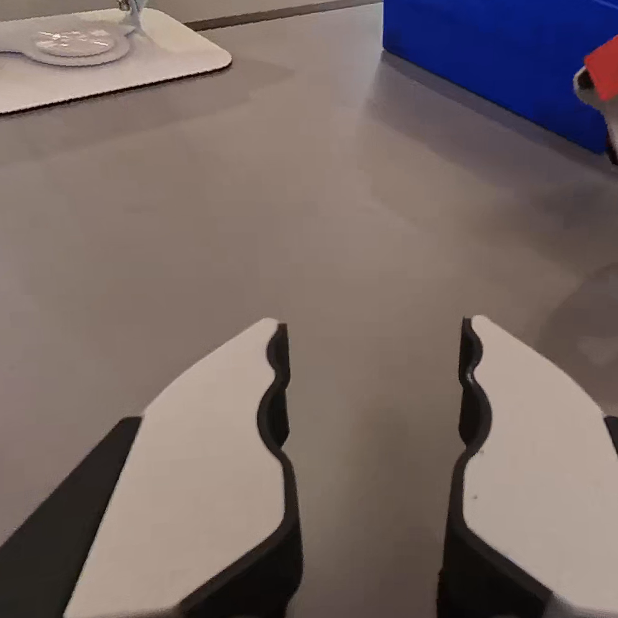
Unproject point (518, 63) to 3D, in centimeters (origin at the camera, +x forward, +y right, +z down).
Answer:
(43.7, 18.6, -21.0)

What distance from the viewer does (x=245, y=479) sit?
0.258ft

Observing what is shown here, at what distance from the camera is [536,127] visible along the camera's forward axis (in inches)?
17.57

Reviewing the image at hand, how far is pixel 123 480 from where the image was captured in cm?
8.1

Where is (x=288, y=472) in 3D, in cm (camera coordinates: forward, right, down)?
(7.9, -0.3, 2.7)

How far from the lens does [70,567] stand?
6.8cm

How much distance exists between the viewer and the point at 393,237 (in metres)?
0.324

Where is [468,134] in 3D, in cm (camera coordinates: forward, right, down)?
(43.1, 14.0, -14.6)

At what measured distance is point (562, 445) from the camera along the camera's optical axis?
3.06 inches

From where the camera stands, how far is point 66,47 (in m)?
0.480

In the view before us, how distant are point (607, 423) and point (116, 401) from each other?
20.4 cm

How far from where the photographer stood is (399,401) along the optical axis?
0.757 feet

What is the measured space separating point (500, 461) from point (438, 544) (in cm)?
12.6

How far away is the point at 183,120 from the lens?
0.422 m
